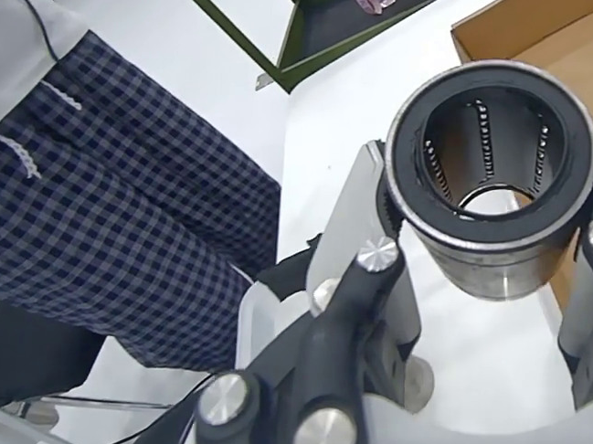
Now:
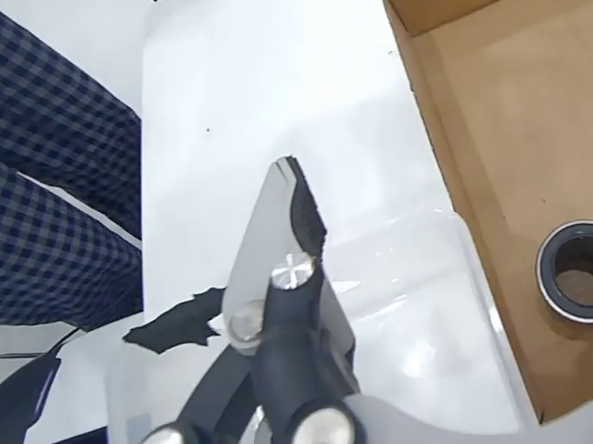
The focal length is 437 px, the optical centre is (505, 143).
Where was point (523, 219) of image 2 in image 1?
hidden
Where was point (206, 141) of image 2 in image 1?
[329, 175]
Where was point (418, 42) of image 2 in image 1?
hidden
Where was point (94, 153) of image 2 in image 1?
[248, 219]
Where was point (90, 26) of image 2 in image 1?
[249, 138]
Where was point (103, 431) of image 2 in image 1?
out of view
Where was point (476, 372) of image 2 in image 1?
[541, 334]
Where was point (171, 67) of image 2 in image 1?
[307, 127]
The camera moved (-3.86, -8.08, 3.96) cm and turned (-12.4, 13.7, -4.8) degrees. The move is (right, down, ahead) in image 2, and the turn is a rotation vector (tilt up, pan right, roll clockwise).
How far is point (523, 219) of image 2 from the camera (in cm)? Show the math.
Match in image 1: hidden, so can't triangulate
Depth ~ 30.0 cm
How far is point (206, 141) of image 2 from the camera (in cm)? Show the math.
Match in image 1: (329, 175)
Lens distortion: small
With the camera's turn undone = (329, 175) rotated by (12.4, -13.7, 4.8) degrees = (190, 55)
Shift in y = 55 - 141 = -86 px
Pixels from centre = 55 - 143 = -88 px
Depth = (focal length * move down - pixels from centre * move ahead) / shift = (437 * (-8.08) - (-88) * 3.96) / (-86) = (-3530.96 - (-348.48)) / (-86) = -3182.48 / (-86) = 37.0 cm
